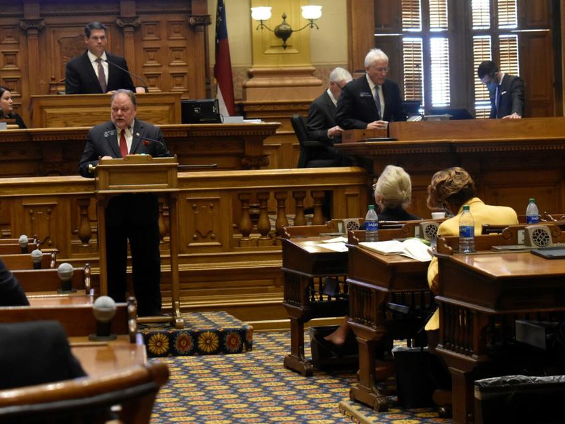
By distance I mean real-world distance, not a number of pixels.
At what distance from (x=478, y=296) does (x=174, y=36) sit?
9.36 metres

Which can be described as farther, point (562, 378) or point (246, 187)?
point (246, 187)

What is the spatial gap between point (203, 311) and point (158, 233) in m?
1.14

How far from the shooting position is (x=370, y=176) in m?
7.97

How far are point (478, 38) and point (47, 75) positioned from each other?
19.0 ft

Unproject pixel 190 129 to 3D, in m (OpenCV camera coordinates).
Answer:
(-0.86, -0.77, 9.49)

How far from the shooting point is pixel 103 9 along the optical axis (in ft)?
41.6

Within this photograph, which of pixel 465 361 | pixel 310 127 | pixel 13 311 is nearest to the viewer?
pixel 13 311

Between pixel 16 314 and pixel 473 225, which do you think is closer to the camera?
pixel 16 314

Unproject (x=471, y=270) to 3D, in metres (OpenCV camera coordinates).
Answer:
(0.75, 0.23, 4.06)

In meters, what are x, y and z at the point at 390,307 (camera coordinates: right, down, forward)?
(0.56, 0.49, 5.26)

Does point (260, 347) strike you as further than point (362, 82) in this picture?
No

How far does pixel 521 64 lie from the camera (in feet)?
45.7

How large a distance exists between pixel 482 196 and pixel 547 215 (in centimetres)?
231

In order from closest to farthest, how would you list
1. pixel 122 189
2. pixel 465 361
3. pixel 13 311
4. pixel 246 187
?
pixel 13 311
pixel 465 361
pixel 122 189
pixel 246 187

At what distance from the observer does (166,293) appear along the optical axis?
7636 millimetres

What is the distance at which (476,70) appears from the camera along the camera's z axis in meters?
14.0

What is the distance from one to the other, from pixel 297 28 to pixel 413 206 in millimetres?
5489

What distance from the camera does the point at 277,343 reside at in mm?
7043

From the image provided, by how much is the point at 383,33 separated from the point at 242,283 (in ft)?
22.1

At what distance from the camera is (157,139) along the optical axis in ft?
22.3

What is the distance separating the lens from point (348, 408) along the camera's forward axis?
15.8ft

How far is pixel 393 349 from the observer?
17.3ft
